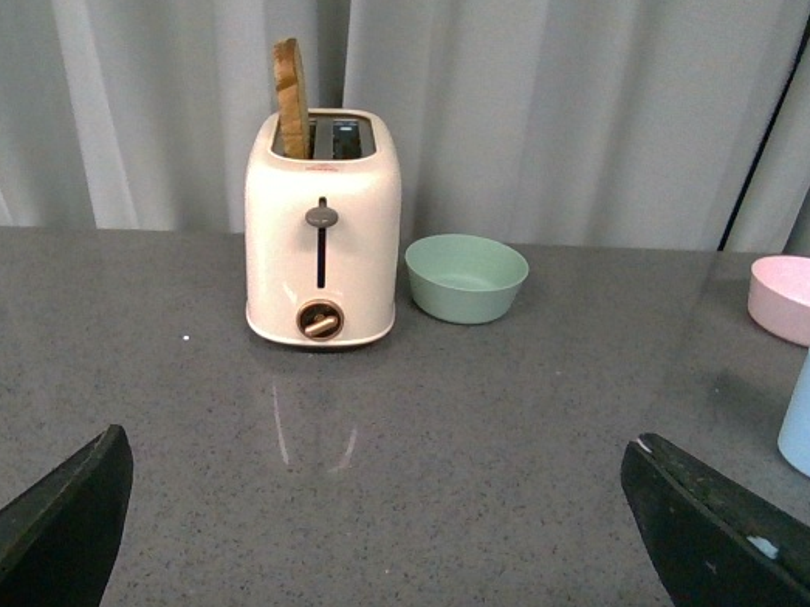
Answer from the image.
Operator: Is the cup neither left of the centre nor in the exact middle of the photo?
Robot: yes
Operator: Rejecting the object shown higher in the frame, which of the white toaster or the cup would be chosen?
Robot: the cup
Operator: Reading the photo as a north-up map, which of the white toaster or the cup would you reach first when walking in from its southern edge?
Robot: the cup
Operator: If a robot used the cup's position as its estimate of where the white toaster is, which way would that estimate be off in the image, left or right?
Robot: right
